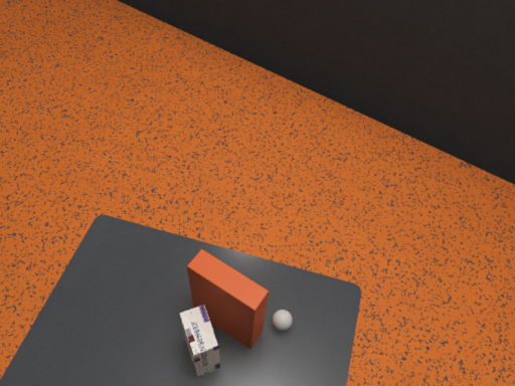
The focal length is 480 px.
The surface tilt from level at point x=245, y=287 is 0°.
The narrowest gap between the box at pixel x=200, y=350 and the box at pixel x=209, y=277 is 12 millimetres.
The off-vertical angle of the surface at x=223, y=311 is 0°.
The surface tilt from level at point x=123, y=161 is 0°.
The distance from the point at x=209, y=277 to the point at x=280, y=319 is 140 millimetres.
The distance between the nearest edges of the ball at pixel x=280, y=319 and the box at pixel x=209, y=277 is 16 millimetres.
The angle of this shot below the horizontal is 54°.
